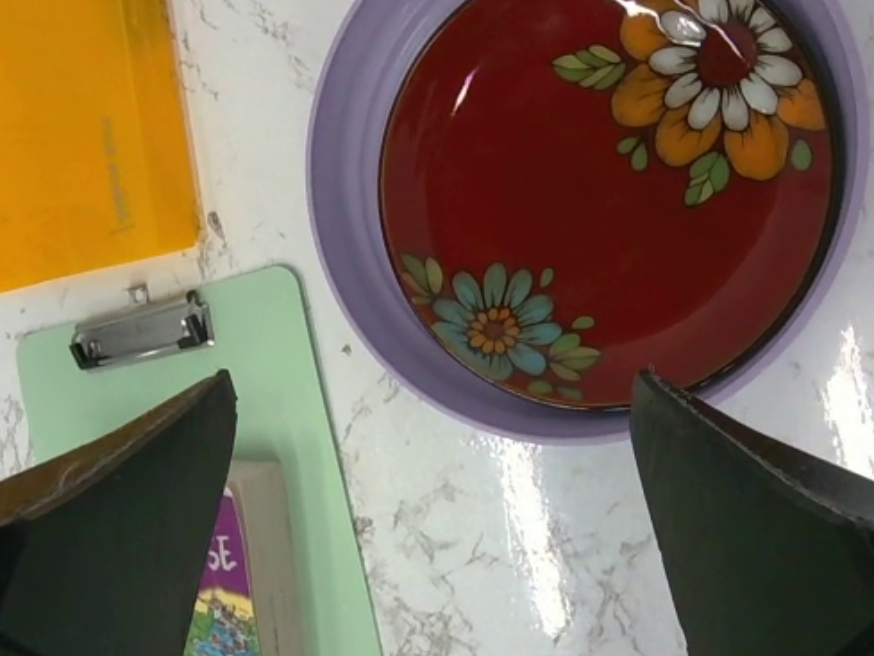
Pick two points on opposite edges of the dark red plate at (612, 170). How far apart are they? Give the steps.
True span ≈ 15.6 cm
Edges: (384, 232), (831, 120)
Apparent span = √((831 - 384)² + (232 - 120)²) = 461 px
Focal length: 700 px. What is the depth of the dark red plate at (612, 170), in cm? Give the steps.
Distance from the camera = focal length × true span / apparent span = 700 × 15.6 / 461 = 23.7 cm
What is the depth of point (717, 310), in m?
0.233
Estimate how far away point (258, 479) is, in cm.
32.2
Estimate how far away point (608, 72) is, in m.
0.242
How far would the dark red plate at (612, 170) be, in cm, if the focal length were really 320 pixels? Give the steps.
Distance from the camera = focal length × true span / apparent span = 320 × 15.6 / 461 = 10.8 cm
